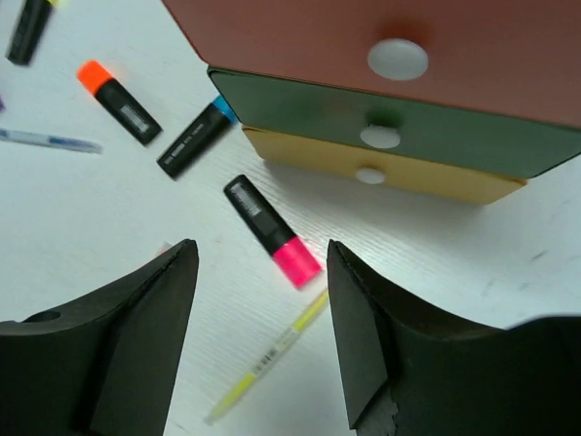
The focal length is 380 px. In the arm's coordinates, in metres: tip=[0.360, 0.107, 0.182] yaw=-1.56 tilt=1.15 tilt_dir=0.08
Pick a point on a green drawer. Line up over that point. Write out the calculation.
Green drawer: at (515, 147)
Spot straight below the gripper: (299, 279)
Error right in the image ≈ 0.120 m
Error up in the image ≈ 0.057 m
Image right, in the arm's axes = (cos(yaw), sin(yaw)) = (cos(-1.56), sin(-1.56)) = (0.011, -1.000)
Image up, in the arm's axes = (-sin(yaw), cos(yaw)) = (1.000, 0.011)
Move = error right × image right + error up × image up = 0.120 × (0.011, -1.000) + 0.057 × (1.000, 0.011) = (0.058, -0.119) m
Goal = tip + move = (0.360, 0.107) + (0.058, -0.119) = (0.418, -0.012) m
Length of the move = √(0.058² + (-0.119)²) = 0.132 m
Lined up before moving (within 0.02 m)? 0.132 ≥ 0.02, so no
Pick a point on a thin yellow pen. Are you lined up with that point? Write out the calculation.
Thin yellow pen: at (315, 308)
Spot straight below the gripper: (299, 279)
Error right in the image ≈ 0.011 m
Error up in the image ≈ -0.022 m
Image right, in the arm's axes = (cos(yaw), sin(yaw)) = (cos(-1.56), sin(-1.56)) = (0.011, -1.000)
Image up, in the arm's axes = (-sin(yaw), cos(yaw)) = (1.000, 0.011)
Move = error right × image right + error up × image up = 0.011 × (0.011, -1.000) + (-0.022) × (1.000, 0.011) = (-0.022, -0.011) m
Goal = tip + move = (0.360, 0.107) + (-0.022, -0.011) = (0.338, 0.096) m
Length of the move = √((-0.022)² + (-0.011)²) = 0.025 m
Lined up (within 0.02 m)? 0.025 ≥ 0.02, so no
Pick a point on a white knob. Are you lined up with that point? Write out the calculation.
White knob: at (398, 59)
Spot straight below the gripper: (299, 279)
Error right in the image ≈ 0.053 m
Error up in the image ≈ 0.063 m
Image right, in the arm's axes = (cos(yaw), sin(yaw)) = (cos(-1.56), sin(-1.56)) = (0.011, -1.000)
Image up, in the arm's axes = (-sin(yaw), cos(yaw)) = (1.000, 0.011)
Move = error right × image right + error up × image up = 0.053 × (0.011, -1.000) + 0.063 × (1.000, 0.011) = (0.064, -0.052) m
Goal = tip + move = (0.360, 0.107) + (0.064, -0.052) = (0.424, 0.055) m
Length of the move = √(0.064² + (-0.052)²) = 0.082 m
Lined up (within 0.02 m)? 0.082 ≥ 0.02, so no
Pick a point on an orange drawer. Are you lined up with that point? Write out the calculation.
Orange drawer: at (371, 167)
Spot straight below the gripper: (299, 279)
Error right in the image ≈ 0.056 m
Error up in the image ≈ 0.077 m
Image right, in the arm's axes = (cos(yaw), sin(yaw)) = (cos(-1.56), sin(-1.56)) = (0.011, -1.000)
Image up, in the arm's axes = (-sin(yaw), cos(yaw)) = (1.000, 0.011)
Move = error right × image right + error up × image up = 0.056 × (0.011, -1.000) + 0.077 × (1.000, 0.011) = (0.078, -0.055) m
Goal = tip + move = (0.360, 0.107) + (0.078, -0.055) = (0.438, 0.052) m
Length of the move = √(0.078² + (-0.055)²) = 0.095 m
Lined up (within 0.02 m)? 0.095 ≥ 0.02, so no
